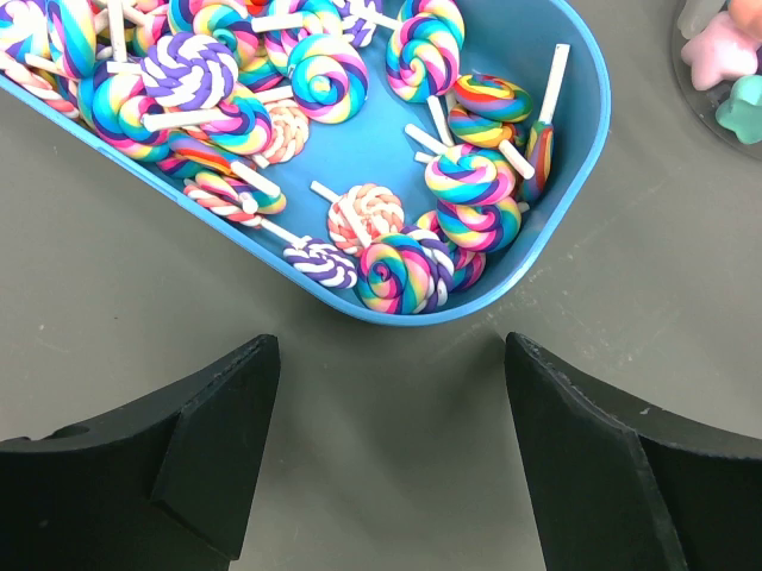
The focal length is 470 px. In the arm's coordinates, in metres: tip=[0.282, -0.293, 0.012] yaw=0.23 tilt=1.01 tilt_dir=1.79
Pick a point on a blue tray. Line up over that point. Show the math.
Blue tray: at (512, 35)
Going straight down, the gripper lands at: (389, 347)
Offset right in the picture ≈ 0.047 m
Offset up in the picture ≈ 0.115 m
Picture right, in the arm's axes = (cos(yaw), sin(yaw)) = (cos(0.23), sin(0.23)) = (0.974, 0.228)
Picture up, in the arm's axes = (-sin(yaw), cos(yaw)) = (-0.228, 0.974)
Move = offset right · picture right + offset up · picture up = 0.047 · (0.974, 0.228) + 0.115 · (-0.228, 0.974) = (0.020, 0.123) m
Goal = tip + move = (0.282, -0.293) + (0.020, 0.123) = (0.302, -0.170) m
Length of the move = √(0.020² + 0.123²) = 0.125 m
Lined up before the move (within 0.02 m)? 0.125 ≥ 0.02, so no
